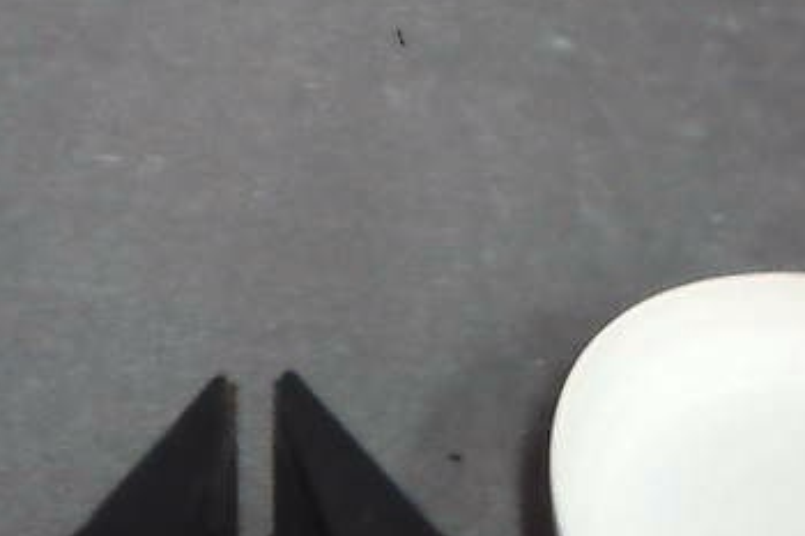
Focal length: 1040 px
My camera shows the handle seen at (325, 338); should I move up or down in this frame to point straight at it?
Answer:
not in this picture
